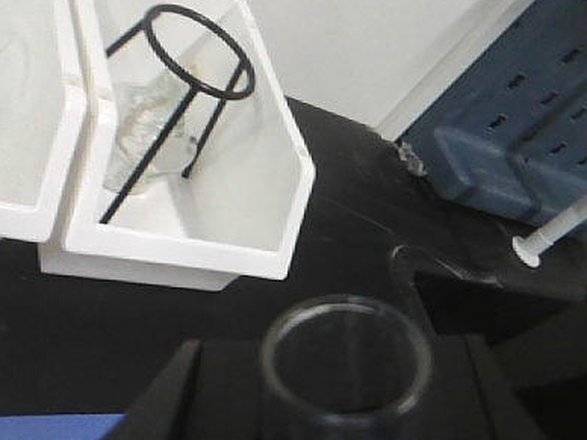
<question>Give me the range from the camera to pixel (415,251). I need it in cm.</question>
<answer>75.1</answer>
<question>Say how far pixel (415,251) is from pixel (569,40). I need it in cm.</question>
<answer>29.4</answer>
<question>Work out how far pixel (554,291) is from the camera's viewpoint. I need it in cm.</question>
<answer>89.2</answer>
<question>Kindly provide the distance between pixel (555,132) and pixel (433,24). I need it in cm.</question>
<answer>27.0</answer>
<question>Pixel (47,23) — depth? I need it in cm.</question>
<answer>42.6</answer>
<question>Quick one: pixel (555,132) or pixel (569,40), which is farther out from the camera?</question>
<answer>pixel (555,132)</answer>
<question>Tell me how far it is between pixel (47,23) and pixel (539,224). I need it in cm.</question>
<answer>67.8</answer>
